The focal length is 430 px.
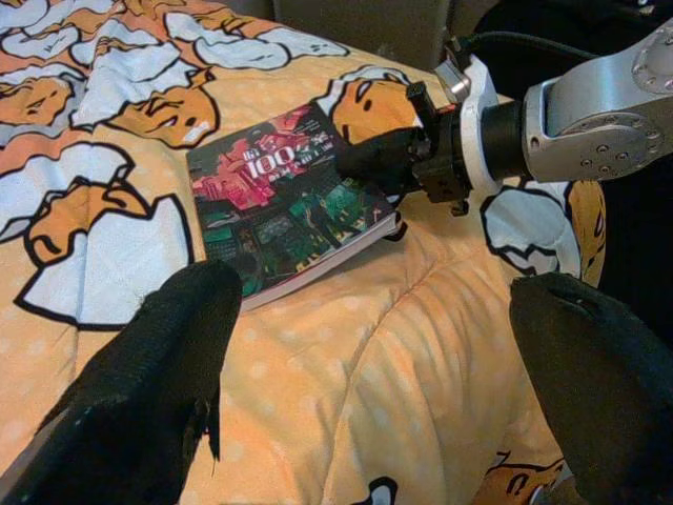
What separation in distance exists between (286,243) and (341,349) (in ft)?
0.302

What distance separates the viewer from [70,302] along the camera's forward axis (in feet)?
0.968

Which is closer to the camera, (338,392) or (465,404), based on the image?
(338,392)

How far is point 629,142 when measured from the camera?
218mm

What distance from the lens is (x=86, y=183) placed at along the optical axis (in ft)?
1.239

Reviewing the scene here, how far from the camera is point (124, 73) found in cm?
53.0

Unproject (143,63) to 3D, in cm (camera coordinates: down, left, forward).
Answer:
(-24.2, 25.1, 54.5)

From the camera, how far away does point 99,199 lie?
0.363m

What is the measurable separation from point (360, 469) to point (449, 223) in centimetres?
19.7

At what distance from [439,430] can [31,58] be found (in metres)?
0.686

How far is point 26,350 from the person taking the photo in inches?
10.61

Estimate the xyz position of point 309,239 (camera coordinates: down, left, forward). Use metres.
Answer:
(-0.010, 0.022, 0.311)

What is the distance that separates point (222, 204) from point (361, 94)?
0.210 metres

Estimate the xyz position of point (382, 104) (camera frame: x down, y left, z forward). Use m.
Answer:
(-0.156, -0.044, 0.452)

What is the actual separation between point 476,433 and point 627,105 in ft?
0.758

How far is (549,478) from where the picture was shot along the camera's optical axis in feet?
1.564

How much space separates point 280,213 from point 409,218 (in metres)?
0.105

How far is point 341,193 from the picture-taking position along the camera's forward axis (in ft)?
1.066

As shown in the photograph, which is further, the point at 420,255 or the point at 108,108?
the point at 108,108

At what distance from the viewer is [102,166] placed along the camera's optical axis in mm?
390

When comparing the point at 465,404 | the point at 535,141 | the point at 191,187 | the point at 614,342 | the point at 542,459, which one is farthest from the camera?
the point at 542,459

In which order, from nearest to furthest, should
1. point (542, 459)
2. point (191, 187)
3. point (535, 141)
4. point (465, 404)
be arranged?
point (535, 141) < point (465, 404) < point (191, 187) < point (542, 459)

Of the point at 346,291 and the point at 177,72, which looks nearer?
the point at 346,291
